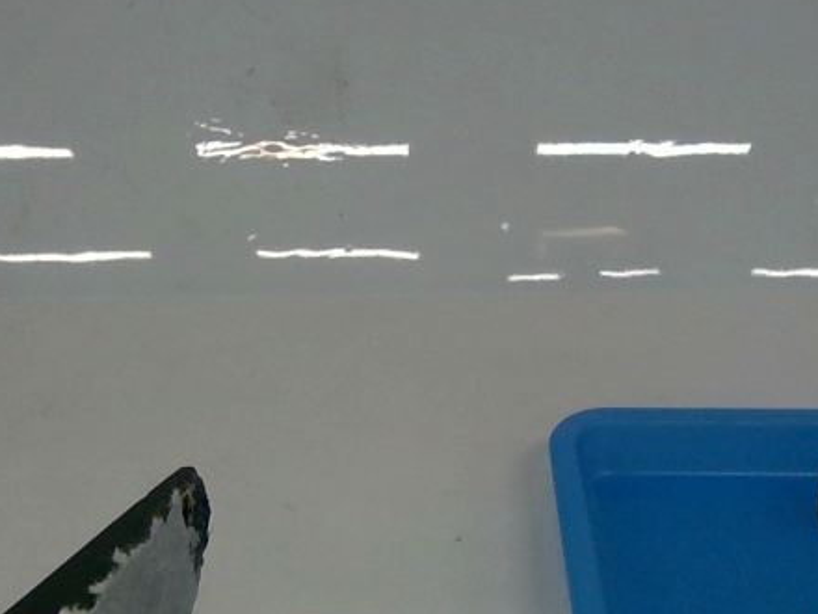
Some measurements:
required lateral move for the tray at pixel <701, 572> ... right
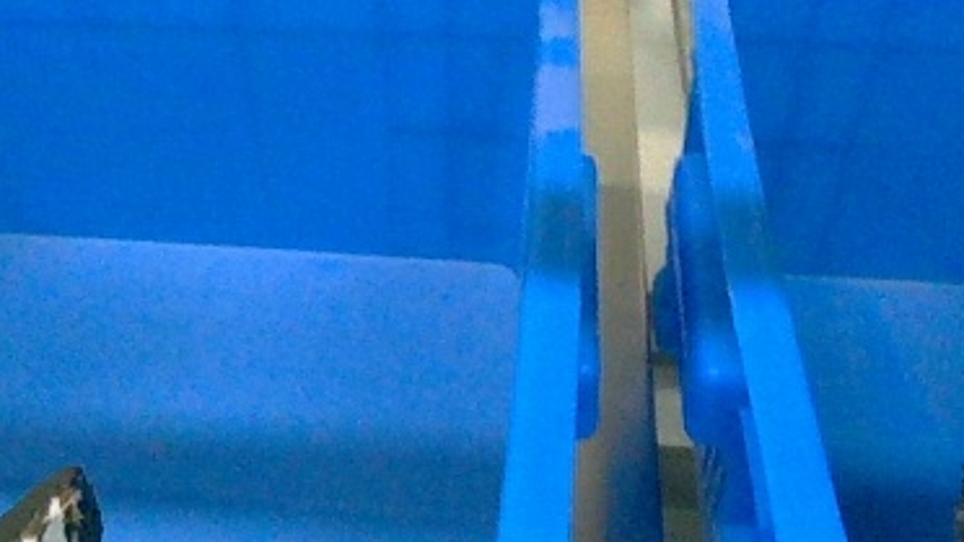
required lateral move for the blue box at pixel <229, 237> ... left
